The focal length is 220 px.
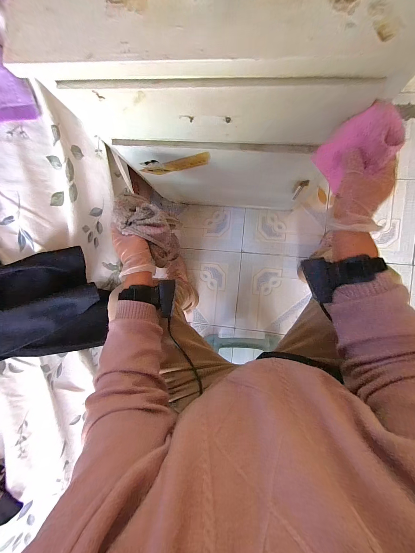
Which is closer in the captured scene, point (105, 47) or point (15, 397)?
point (105, 47)

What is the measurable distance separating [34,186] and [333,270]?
533 mm

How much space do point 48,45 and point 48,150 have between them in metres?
0.181

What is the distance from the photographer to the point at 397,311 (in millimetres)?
278

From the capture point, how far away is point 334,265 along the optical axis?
325 mm

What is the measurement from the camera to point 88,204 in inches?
19.75

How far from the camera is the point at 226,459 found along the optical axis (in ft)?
0.688

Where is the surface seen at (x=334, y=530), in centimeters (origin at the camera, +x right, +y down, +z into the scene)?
(7.9, 15.8, 13.8)

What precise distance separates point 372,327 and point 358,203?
0.538ft

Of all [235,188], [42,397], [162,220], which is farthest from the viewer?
[235,188]

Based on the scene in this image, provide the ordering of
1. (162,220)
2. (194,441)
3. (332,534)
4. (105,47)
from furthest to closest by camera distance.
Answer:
(162,220), (105,47), (194,441), (332,534)

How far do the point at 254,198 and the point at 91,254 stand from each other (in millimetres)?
637

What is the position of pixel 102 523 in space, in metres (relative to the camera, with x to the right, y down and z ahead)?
(-0.072, 0.169, 0.152)

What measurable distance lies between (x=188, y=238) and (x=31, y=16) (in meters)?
0.685

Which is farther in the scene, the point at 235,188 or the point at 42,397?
the point at 235,188

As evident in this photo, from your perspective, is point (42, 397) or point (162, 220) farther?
point (42, 397)

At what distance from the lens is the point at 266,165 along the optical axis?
82.0 cm

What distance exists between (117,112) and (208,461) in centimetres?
49.3

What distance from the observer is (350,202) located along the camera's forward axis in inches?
11.85

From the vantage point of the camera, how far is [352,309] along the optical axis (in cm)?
30.5

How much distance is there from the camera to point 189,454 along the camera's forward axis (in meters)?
0.203

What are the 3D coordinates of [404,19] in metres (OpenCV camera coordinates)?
(0.191, -0.249, 0.217)

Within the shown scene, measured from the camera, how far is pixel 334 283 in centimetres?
32.7
